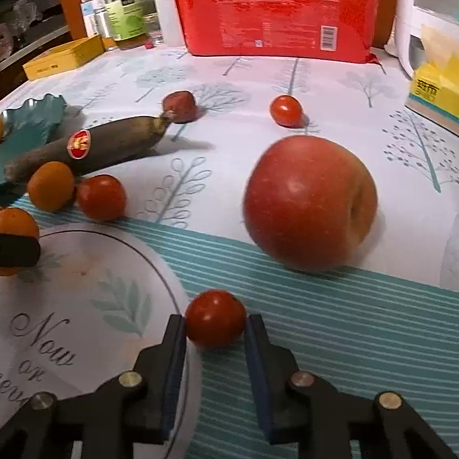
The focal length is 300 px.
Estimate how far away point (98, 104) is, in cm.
32.3
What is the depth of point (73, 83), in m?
0.409
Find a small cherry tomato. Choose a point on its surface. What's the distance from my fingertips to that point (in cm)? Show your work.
Where the fingertips would meet: at (217, 327), depth ~ 12.9 cm
Small cherry tomato: at (215, 318), depth ~ 12.0 cm
Forward = object depth - fingertip depth = 12.0 - 12.9 = -0.9 cm
Right of the fingertips ~ -0.1 cm
Down from the fingertips ~ -0.7 cm
Distance = sqrt(forward**2 + right**2 + down**2) = sqrt((-0.9)**2 + (-0.1)**2 + (-0.7)**2) = 1.1 cm
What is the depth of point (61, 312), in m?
0.156
